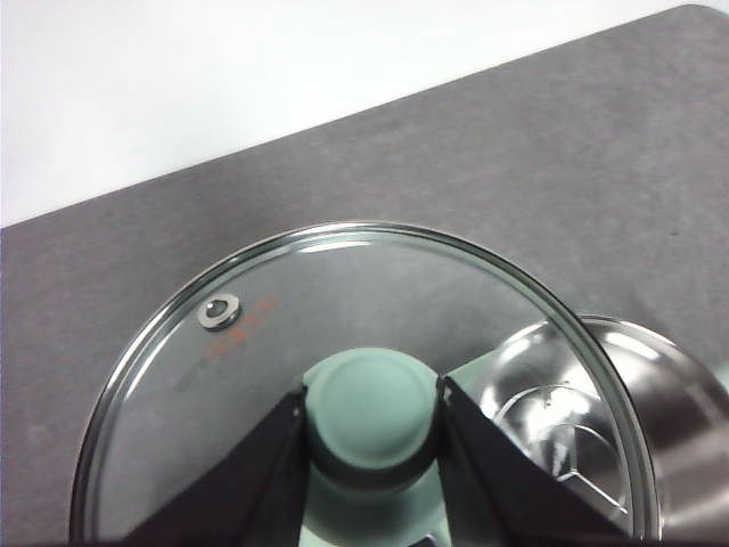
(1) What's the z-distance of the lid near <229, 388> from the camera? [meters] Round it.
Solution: 0.17
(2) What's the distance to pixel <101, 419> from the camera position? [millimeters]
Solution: 150
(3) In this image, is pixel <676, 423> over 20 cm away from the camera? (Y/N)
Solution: Y
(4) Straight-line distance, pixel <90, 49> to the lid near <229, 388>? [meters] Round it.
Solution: 0.34
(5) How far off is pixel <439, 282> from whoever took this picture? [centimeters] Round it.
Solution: 18
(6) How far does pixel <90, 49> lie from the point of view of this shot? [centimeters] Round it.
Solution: 39
